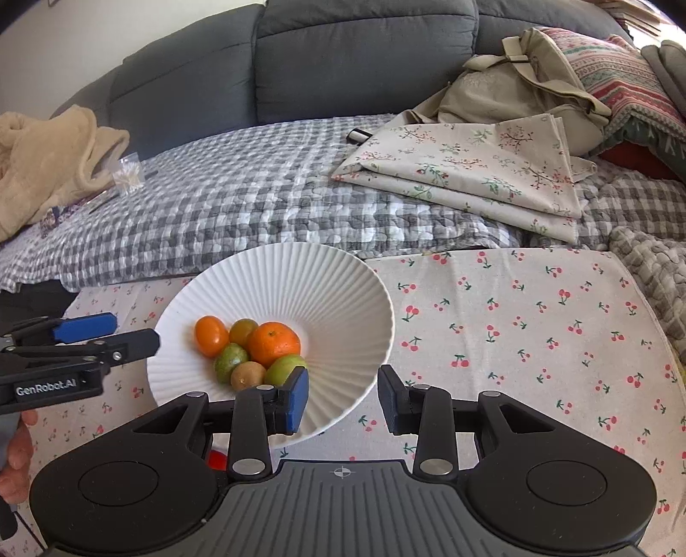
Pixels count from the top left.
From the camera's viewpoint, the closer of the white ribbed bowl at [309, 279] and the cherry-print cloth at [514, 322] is the cherry-print cloth.
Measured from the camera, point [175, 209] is 420 mm away.
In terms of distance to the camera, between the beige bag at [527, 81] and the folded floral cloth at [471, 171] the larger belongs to the beige bag.
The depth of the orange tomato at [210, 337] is 252 mm.
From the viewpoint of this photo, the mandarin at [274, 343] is 242 mm away.
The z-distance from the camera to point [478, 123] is 485 mm.
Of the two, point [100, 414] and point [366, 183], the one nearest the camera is point [100, 414].
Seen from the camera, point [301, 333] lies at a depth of 286 mm.
